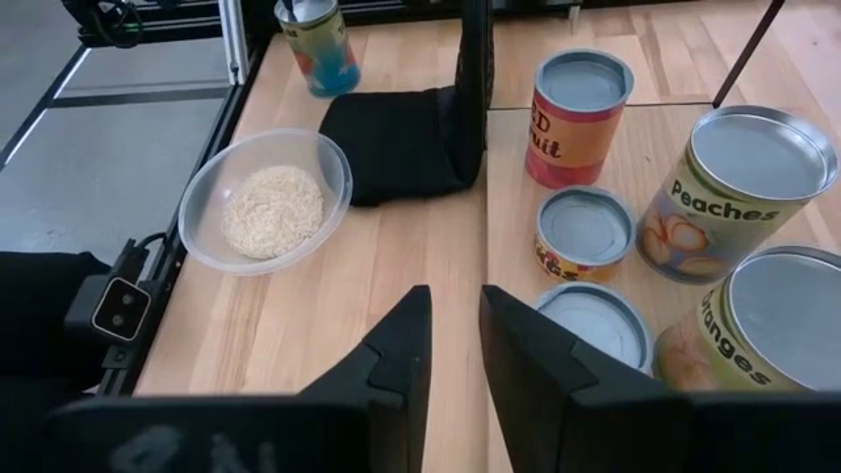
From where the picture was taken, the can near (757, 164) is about 22.1 cm away.
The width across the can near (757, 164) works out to 6.6 cm.
